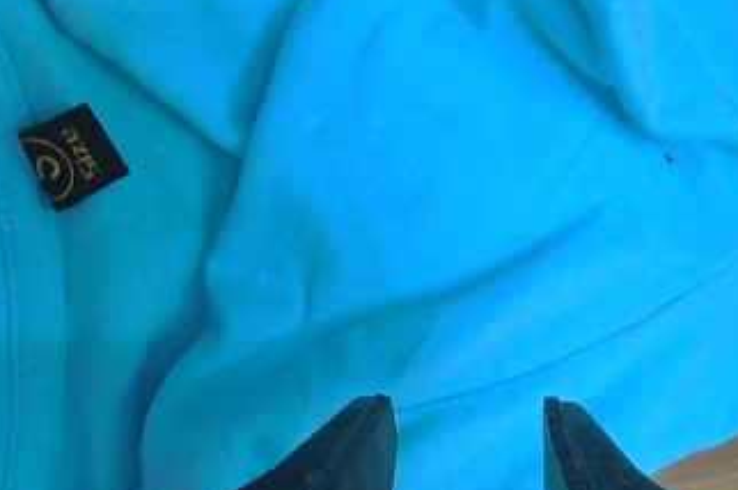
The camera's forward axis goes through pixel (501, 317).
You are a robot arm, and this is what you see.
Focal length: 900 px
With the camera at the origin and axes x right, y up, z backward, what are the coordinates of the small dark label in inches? [-3.2, 1.2, -6.6]
